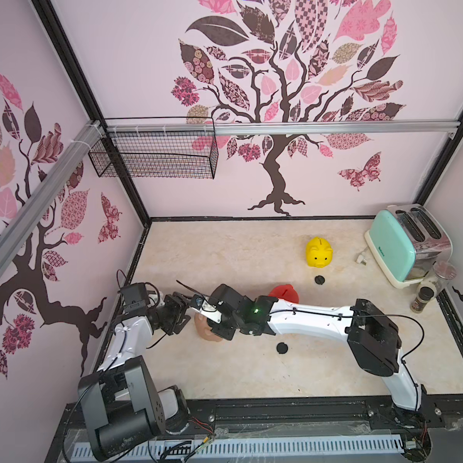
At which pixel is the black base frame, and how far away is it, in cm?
(460, 427), 73.6 cm
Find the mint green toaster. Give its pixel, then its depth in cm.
(405, 243), 92.2 cm
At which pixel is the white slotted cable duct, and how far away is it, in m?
(178, 448), 0.728 m
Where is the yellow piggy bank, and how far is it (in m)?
(319, 254), 1.018 m
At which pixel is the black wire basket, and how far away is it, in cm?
(194, 157), 84.3 cm
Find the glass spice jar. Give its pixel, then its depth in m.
(441, 272), 0.876 m
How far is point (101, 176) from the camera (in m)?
0.877
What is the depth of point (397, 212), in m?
1.002
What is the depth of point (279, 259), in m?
1.090
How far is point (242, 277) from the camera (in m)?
1.041
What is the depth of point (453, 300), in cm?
103.3
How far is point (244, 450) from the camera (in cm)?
70.8
